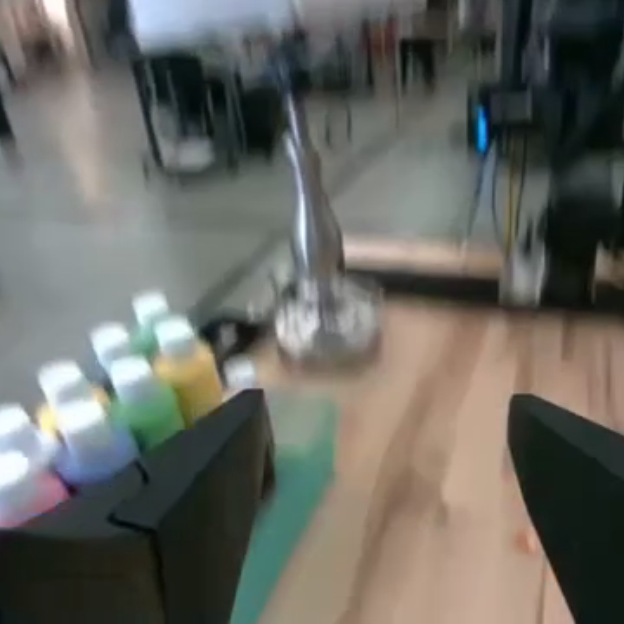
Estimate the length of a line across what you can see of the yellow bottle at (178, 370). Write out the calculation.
Physical size ≈ 4.4 cm
Endpoints: (162, 380), (210, 353)
Size in the image = √((210 - 162)² + (380 - 353)²) = 55 px
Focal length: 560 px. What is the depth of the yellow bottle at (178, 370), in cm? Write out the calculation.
Distance from the camera = focal length × physical size / size in the image = 560 × 4.4 / 55 = 44.8 cm
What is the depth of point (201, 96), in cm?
461.3
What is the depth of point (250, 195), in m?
3.946
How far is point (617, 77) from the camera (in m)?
0.480
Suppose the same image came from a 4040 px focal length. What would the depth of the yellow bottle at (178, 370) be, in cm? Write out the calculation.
Distance from the camera = focal length × physical size / size in the image = 4040 × 4.4 / 55 = 323.2 cm
